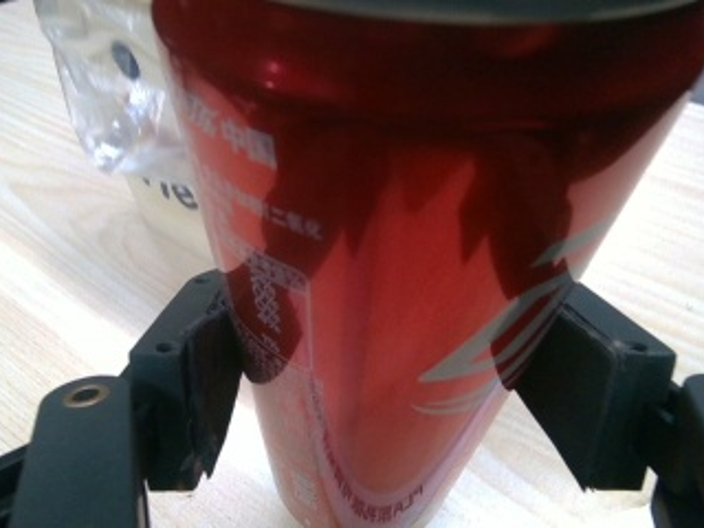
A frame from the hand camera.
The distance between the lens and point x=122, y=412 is 5.9 centimeters.
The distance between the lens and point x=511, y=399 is 20.4 centimeters.
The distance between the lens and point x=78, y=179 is 28.9 centimeters.
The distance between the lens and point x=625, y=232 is 27.6 centimeters.
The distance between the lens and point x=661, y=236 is 27.5 centimeters.
